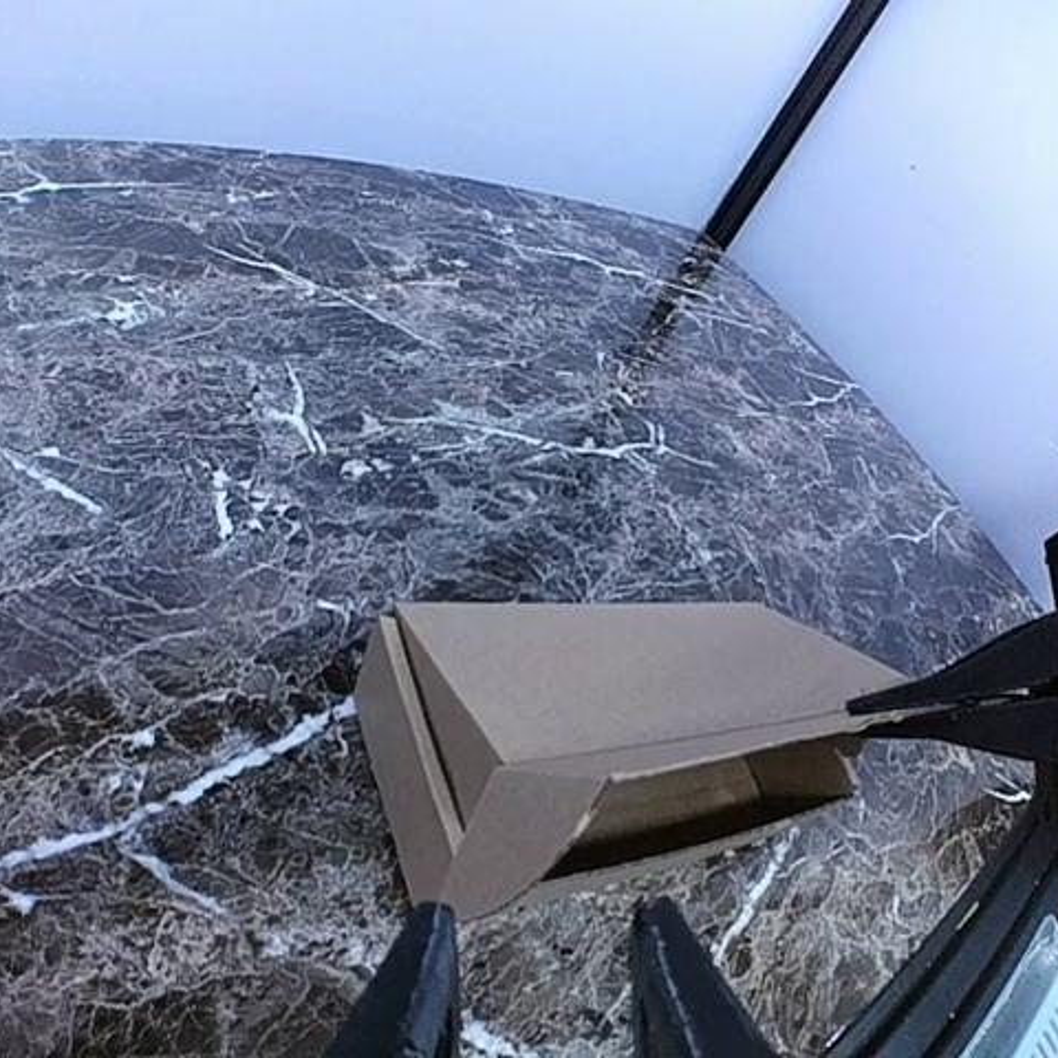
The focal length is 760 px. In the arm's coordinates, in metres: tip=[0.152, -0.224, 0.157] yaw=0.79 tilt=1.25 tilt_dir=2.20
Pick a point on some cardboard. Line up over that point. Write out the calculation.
Cardboard: at (728, 699)
Going straight down, the gripper lands at: (333, 1037)
Error right in the picture ≈ 0.092 m
Error up in the picture ≈ 0.099 m
Picture right, in the arm's axes = (cos(yaw), sin(yaw)) = (cos(0.79), sin(0.79)) = (0.704, 0.710)
Picture up, in the arm's axes = (-sin(yaw), cos(yaw)) = (-0.710, 0.704)
Move = error right × picture right + error up × picture up = 0.092 × (0.704, 0.710) + 0.099 × (-0.710, 0.704) = (-0.006, 0.135) m
Goal = tip + move = (0.152, -0.224) + (-0.006, 0.135) = (0.146, -0.089) m
Length of the move = √((-0.006)² + 0.135²) = 0.135 m
Lined up to begin with (within 0.02 m)? 0.135 ≥ 0.02, so no
